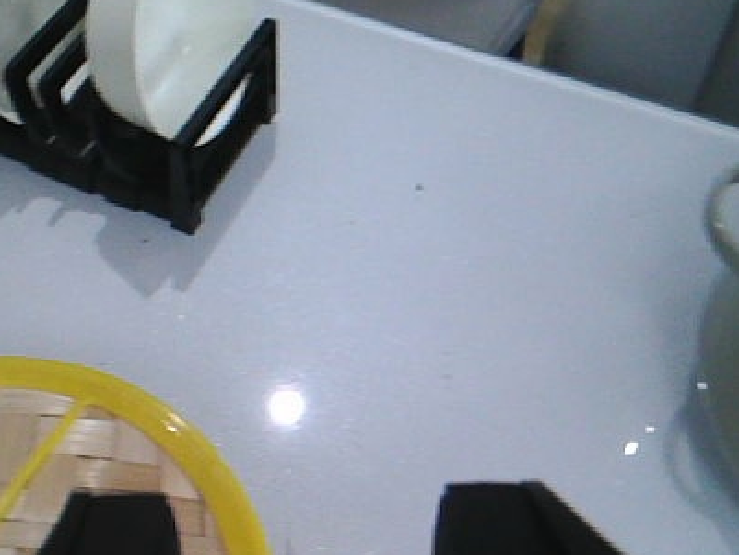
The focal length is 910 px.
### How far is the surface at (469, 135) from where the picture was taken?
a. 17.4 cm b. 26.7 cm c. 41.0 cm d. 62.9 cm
d.

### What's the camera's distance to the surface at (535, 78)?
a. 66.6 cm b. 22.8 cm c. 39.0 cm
a.

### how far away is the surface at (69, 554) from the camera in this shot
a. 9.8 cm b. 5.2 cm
a.

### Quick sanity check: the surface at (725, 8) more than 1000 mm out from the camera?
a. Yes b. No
b.

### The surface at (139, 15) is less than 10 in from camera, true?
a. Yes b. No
b.

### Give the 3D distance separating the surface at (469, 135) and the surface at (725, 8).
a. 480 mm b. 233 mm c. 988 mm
b.

